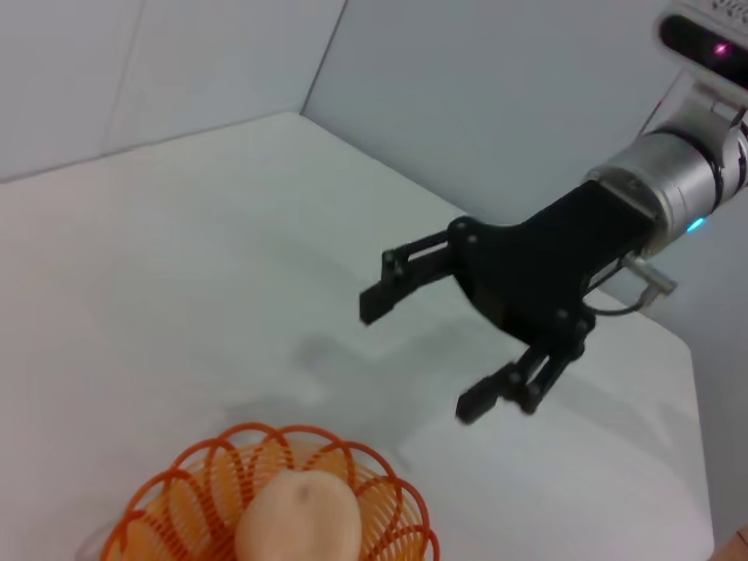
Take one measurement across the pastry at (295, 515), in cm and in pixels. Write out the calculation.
Actual size ≈ 5.6 cm
Endpoints: (242, 515), (360, 515)
Apparent size = 360 - 242 = 118 px
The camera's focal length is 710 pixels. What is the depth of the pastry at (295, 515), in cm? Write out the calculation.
Distance = focal length × actual size / apparent size = 710 × 5.6 / 118 = 33.7 cm
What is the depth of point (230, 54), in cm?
70.5
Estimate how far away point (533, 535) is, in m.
0.461
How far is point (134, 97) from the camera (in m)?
0.607
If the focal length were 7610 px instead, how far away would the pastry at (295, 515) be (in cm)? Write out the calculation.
Distance = focal length × actual size / apparent size = 7610 × 5.6 / 118 = 361.2 cm
